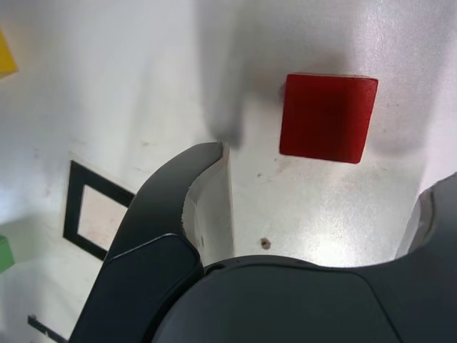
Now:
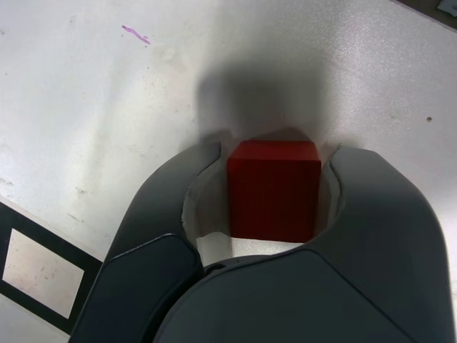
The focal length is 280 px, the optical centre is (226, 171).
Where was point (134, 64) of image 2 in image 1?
[192, 14]
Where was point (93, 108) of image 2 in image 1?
[155, 61]
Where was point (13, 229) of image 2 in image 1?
[85, 186]
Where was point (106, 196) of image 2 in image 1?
[168, 145]
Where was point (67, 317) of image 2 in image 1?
hidden
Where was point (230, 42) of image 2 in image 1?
out of view
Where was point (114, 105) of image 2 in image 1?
[174, 56]
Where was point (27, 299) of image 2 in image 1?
[99, 250]
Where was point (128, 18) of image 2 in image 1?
out of view
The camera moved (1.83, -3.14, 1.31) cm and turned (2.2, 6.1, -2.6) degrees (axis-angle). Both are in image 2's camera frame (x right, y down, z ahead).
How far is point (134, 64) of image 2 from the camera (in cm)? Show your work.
Match in image 1: (192, 14)
Lens distortion: small
Corrected for the turn = (192, 14) rotated by (-2.2, -6.1, 2.6) degrees = (169, 23)
Parallax in y = 23 - 64 = -41 px
Pixels from centre = 23 - 171 = -148 px
Depth = (focal length · move down - pixels from centre · move ahead) / parallax = (280 · (-3.14) - (-148) · 1.31) / (-41) = (-879.2 - (-193.88)) / (-41) = -685.32 / (-41) = 16.7 cm
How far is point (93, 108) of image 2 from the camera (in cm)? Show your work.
Match in image 1: (155, 61)
Lens distortion: small
Corrected for the turn = (155, 61) rotated by (-2.2, -6.1, 2.6) degrees = (129, 66)
Parallax in y = 66 - 108 = -42 px
Pixels from centre = 66 - 171 = -105 px
Depth = (focal length · move down - pixels from centre · move ahead) / parallax = (280 · (-3.14) - (-105) · 1.31) / (-42) = (-879.2 - (-137.55)) / (-42) = -741.65 / (-42) = 17.7 cm
